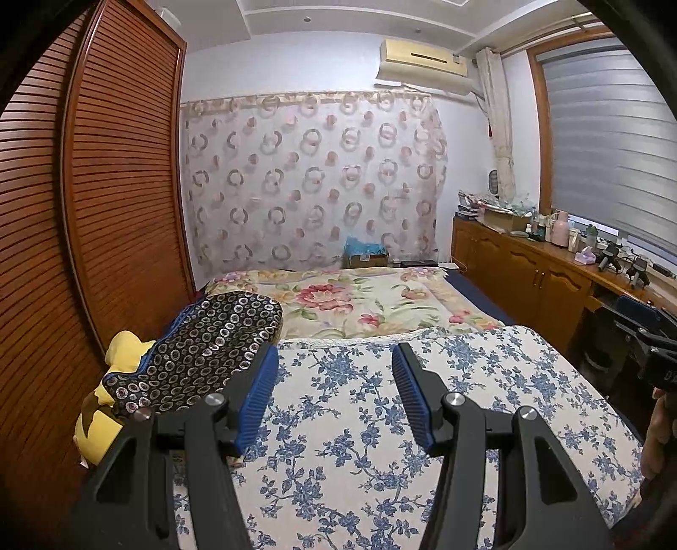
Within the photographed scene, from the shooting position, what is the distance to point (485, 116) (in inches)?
73.06

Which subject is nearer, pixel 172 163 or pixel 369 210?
pixel 172 163

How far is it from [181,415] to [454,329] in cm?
102.8

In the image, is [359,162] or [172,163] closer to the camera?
[172,163]

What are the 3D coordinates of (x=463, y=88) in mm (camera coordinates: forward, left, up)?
(1635, -1141, 1722)

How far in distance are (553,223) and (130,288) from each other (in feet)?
7.708

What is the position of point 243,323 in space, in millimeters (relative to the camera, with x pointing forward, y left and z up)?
(390, 148, -68)

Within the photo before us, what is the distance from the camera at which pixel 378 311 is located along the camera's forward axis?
1.124 metres

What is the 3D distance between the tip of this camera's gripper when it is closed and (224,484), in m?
0.093

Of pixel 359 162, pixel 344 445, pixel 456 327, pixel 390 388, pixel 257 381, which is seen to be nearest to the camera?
pixel 257 381

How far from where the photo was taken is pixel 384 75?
1601 mm

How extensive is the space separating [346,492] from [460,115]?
266.6cm

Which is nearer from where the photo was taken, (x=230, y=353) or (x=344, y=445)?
(x=344, y=445)

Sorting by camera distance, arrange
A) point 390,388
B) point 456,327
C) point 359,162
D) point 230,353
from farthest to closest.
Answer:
point 359,162, point 456,327, point 390,388, point 230,353

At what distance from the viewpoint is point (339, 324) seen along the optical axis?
3.359ft

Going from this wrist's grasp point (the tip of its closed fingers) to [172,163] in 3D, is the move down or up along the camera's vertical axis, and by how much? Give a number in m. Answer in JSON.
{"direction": "up", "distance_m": 0.592}

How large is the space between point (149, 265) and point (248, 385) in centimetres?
105.4

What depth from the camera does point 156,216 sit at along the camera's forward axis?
88.5 centimetres

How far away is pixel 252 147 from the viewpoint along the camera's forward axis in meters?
1.808

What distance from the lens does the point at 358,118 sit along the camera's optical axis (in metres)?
1.818

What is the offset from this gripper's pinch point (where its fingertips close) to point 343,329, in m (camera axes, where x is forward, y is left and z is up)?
(0.854, -0.026, -0.152)

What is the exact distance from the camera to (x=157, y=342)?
12.05 inches

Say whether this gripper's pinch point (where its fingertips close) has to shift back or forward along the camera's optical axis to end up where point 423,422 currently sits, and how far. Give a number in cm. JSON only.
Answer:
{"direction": "back", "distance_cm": 6.1}

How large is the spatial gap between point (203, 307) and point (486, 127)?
273.2 centimetres

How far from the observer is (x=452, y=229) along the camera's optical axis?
2259 millimetres

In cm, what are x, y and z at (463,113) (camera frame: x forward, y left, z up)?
(184.0, -118.2, 156.8)

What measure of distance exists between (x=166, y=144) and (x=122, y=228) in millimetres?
506
